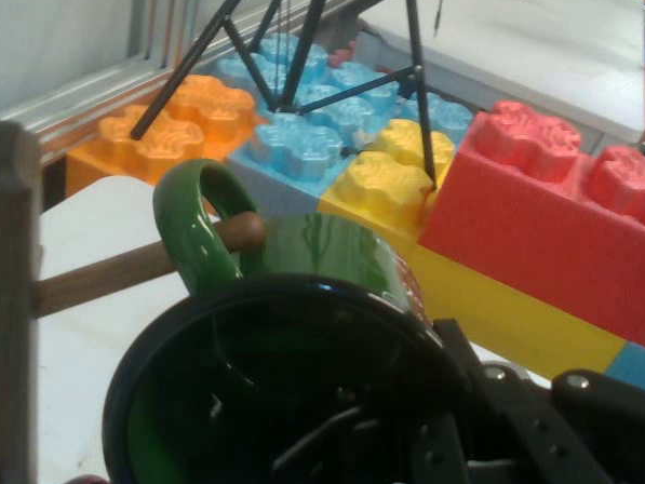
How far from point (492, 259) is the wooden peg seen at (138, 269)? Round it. 77 centimeters
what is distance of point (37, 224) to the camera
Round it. 16 centimeters
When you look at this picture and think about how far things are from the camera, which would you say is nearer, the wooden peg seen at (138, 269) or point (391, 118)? the wooden peg seen at (138, 269)
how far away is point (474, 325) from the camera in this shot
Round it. 95 centimeters
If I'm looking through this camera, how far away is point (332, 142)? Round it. 101 centimeters
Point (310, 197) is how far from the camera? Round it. 95 centimeters
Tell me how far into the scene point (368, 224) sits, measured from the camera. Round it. 93 centimeters
